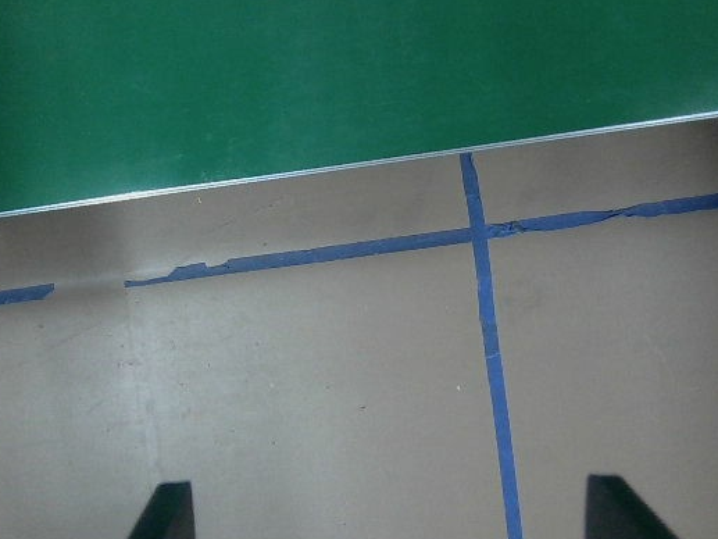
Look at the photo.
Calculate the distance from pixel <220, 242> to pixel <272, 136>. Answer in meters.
0.109

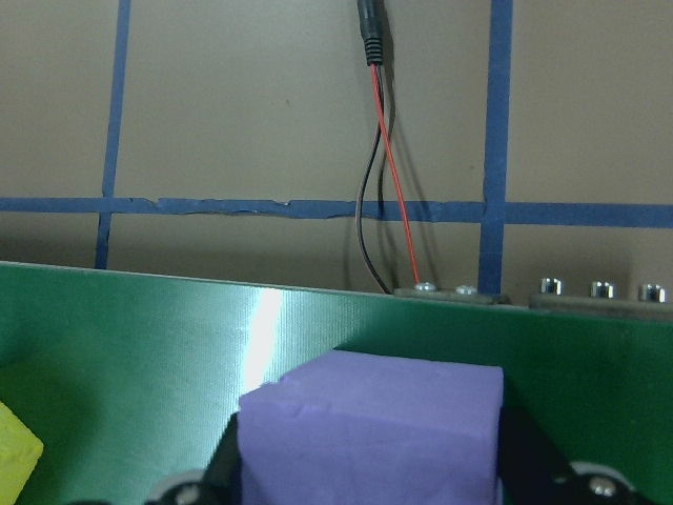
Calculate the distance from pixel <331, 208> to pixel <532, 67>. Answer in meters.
0.117

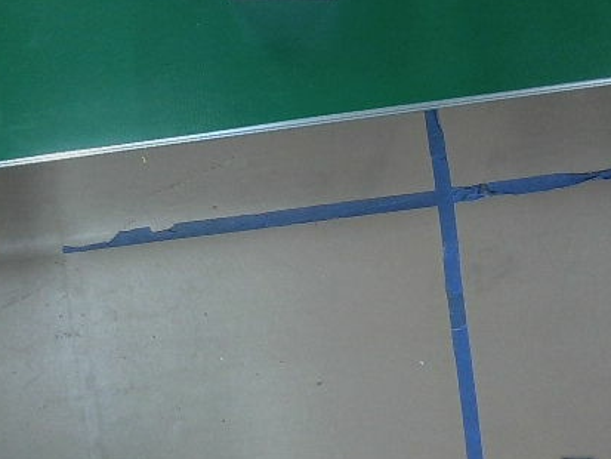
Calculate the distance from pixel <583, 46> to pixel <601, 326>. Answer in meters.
0.180

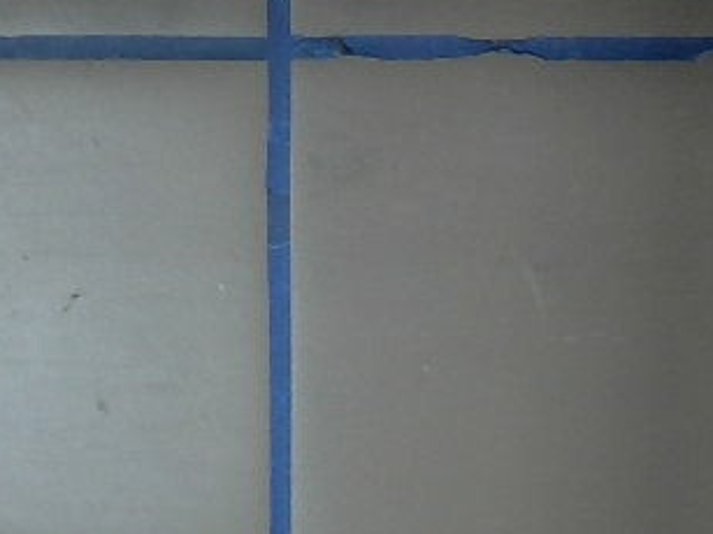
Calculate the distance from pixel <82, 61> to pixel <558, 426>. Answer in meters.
0.265

